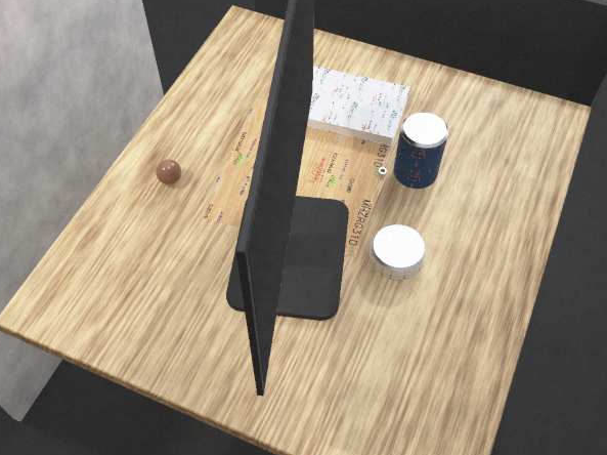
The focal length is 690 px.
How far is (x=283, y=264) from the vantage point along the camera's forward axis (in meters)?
0.928

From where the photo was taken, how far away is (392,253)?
1.036 m

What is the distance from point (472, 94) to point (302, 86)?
45.2 cm

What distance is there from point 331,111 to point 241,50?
9.82 inches

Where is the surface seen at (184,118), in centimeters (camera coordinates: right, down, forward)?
(-21.4, -19.6, 124.1)

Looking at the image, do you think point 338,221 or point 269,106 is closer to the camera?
point 269,106

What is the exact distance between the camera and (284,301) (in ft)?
3.333

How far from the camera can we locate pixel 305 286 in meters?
1.031

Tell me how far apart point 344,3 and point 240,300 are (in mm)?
743

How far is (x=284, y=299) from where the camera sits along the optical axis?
101.8 centimetres

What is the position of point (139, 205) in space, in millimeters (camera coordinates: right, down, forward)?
(-271, -36, 1129)

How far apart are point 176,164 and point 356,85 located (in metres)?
0.364

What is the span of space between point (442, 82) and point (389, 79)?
0.323 feet

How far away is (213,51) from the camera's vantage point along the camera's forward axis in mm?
1340

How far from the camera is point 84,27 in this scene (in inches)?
53.97

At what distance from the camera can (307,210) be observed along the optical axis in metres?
1.111

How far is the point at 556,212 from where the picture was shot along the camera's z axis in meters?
1.123

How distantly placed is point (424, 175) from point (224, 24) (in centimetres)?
54.9

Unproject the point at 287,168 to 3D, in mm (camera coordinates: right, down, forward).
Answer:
(-20, -73, 852)
